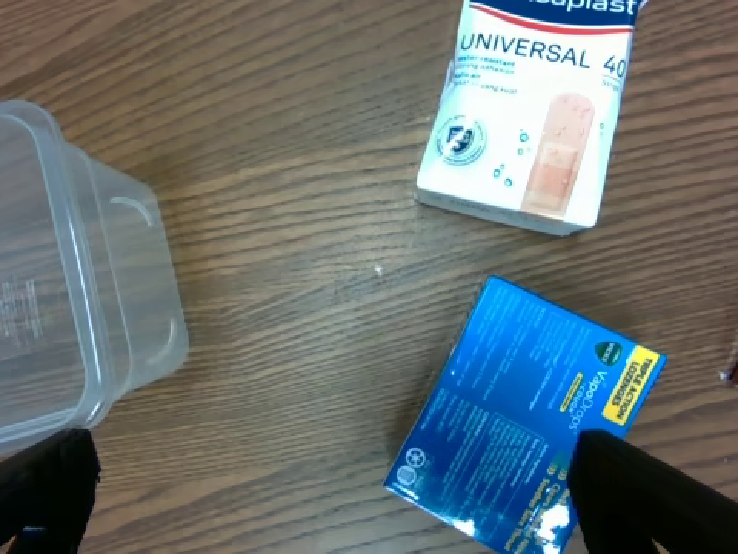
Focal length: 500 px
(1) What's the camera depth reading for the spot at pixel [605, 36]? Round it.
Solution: Looks like 0.22 m.
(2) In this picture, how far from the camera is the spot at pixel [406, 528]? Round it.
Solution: The camera is 0.26 m from the spot at pixel [406, 528].
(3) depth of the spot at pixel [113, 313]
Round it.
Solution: 0.19 m, roughly.
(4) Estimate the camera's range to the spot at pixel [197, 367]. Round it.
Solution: Depth: 0.27 m.
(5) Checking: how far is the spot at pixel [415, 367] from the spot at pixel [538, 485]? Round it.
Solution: Roughly 0.08 m.
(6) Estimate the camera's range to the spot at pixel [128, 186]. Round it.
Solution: The depth is 0.25 m.
